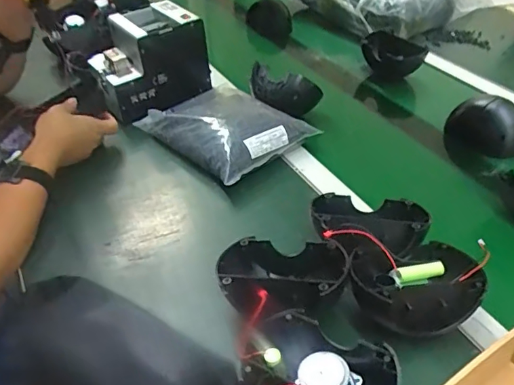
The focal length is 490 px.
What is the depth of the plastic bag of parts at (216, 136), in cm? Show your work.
Opposite edges: (133, 123), (320, 132)
Physical span ~ 30.8 cm
Apparent span = sqrt((320 - 133)**2 + (132 - 123)**2) = 187 px
Distance from the camera = focal length * physical span / apparent span = 490 * 30.8 / 187 = 80.7 cm
